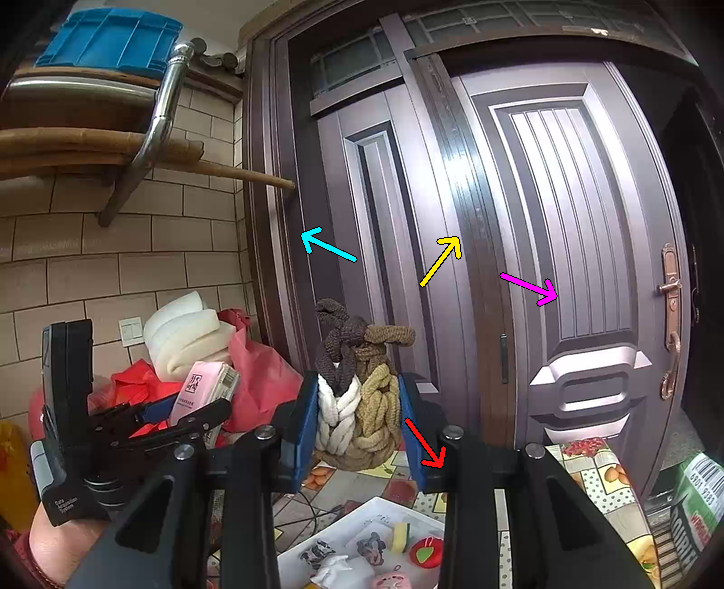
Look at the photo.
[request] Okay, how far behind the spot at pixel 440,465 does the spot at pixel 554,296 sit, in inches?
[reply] 26.2
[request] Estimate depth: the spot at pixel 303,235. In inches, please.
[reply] 36.6
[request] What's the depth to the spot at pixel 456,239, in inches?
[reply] 32.6
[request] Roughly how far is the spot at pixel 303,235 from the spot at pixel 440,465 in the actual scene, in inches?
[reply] 36.8
